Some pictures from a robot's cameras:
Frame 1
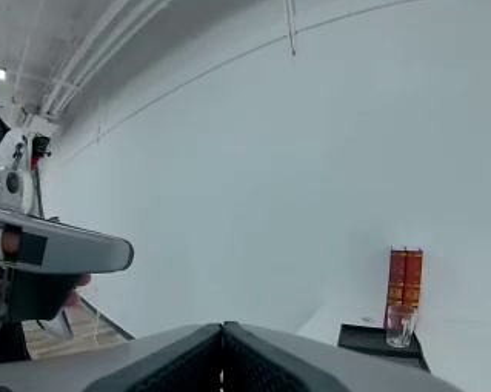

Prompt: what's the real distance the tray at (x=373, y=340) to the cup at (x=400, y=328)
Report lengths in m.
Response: approximately 0.08 m

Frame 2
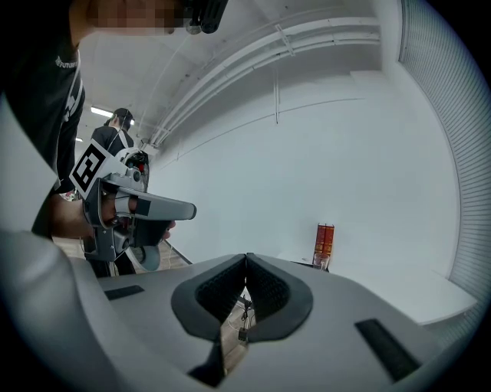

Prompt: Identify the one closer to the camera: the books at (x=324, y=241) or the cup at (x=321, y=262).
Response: the cup

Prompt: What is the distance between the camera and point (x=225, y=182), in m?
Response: approximately 1.39 m

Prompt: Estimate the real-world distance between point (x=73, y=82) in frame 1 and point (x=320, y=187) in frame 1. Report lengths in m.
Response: approximately 2.94 m

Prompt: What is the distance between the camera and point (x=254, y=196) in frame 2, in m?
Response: approximately 1.14 m

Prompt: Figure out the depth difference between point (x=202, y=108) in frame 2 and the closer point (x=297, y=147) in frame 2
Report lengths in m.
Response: approximately 1.21 m

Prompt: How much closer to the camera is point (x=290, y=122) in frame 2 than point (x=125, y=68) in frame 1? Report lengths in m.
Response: 1.26 m

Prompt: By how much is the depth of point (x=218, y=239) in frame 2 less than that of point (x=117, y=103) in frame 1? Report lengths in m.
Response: 0.86 m

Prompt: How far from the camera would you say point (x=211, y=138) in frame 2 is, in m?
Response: approximately 1.70 m

